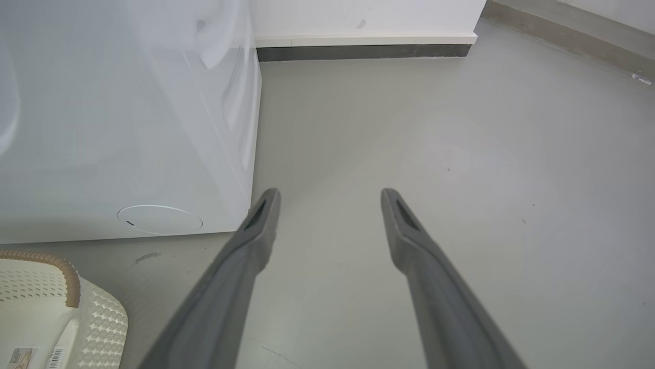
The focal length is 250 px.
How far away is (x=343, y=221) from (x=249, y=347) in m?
0.256

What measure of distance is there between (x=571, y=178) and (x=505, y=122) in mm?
204

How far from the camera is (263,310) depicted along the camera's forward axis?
398 mm

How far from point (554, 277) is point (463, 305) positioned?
1.788 ft

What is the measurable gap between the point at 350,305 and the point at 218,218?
251 millimetres

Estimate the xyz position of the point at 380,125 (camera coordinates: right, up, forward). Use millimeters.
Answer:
(141, 144, 651)

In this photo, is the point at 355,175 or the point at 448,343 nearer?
the point at 448,343

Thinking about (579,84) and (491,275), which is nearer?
(491,275)

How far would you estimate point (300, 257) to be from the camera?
45.1 centimetres

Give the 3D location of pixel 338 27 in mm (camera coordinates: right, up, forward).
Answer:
(37, 457, 747)

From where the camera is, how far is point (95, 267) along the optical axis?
0.422 meters

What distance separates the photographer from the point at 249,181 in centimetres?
49.9

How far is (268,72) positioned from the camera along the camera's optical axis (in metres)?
0.784

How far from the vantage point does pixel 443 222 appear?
49.5 cm

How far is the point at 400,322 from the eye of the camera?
0.389 metres

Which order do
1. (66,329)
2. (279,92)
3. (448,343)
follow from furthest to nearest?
(279,92) > (66,329) > (448,343)

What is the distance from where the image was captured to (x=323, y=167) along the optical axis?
1.874 ft
